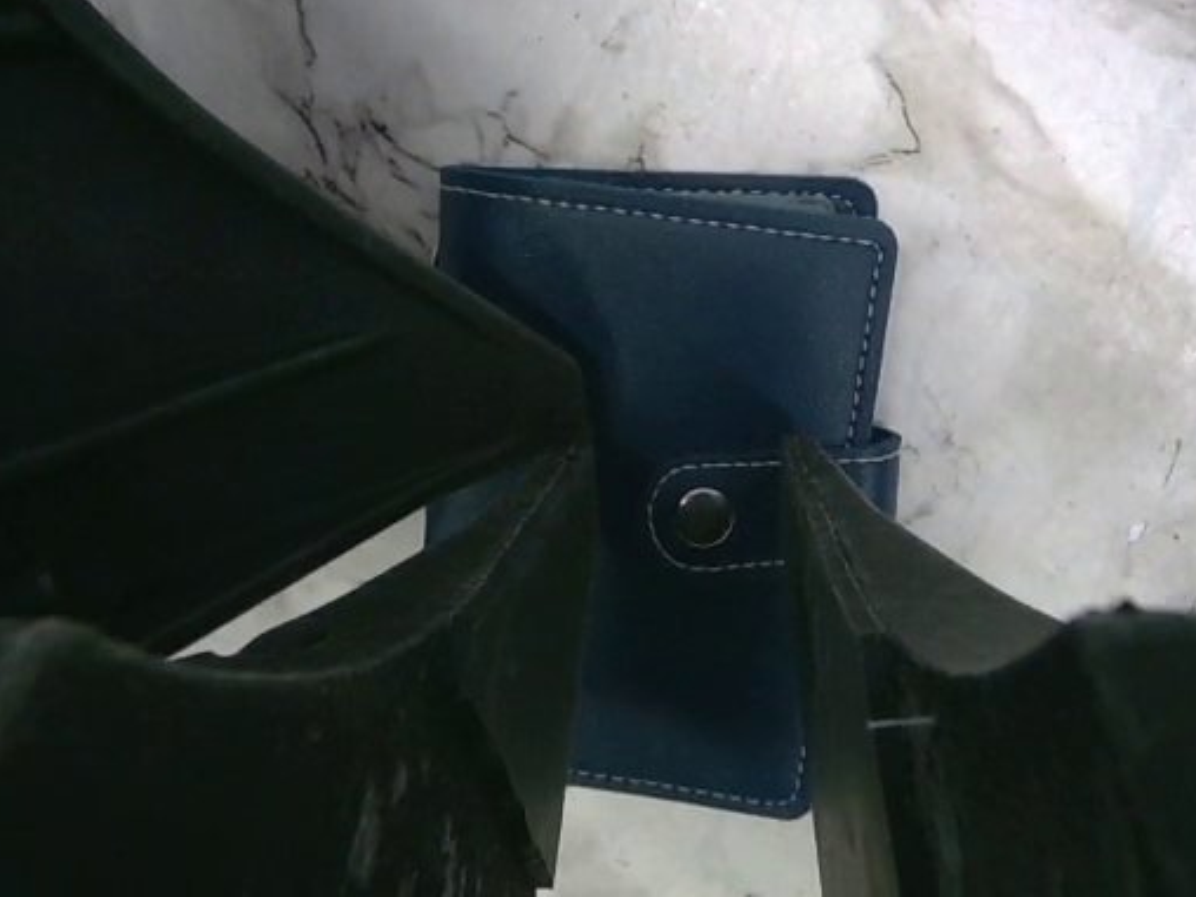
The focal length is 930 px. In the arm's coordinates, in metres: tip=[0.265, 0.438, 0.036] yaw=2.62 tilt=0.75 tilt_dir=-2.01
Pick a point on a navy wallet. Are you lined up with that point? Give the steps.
Navy wallet: at (716, 302)
Spot straight below the gripper: (685, 458)
Error right in the picture ≈ 0.005 m
Error up in the picture ≈ 0.025 m
Picture right, in the arm's axes = (cos(yaw), sin(yaw)) = (cos(2.62), sin(2.62)) = (-0.867, 0.498)
Picture up, in the arm's axes = (-sin(yaw), cos(yaw)) = (-0.498, -0.867)
Move = error right * picture right + error up * picture up = 0.005 * (-0.867, 0.498) + 0.025 * (-0.498, -0.867) = (-0.017, -0.019) m
New position = tip + move = (0.265, 0.438) + (-0.017, -0.019) = (0.248, 0.419) m
Distance to move = sqrt((-0.017)^2 + (-0.019)^2) = 0.025 m
Lined up (within 0.02 m)? 0.025 >= 0.02, so no
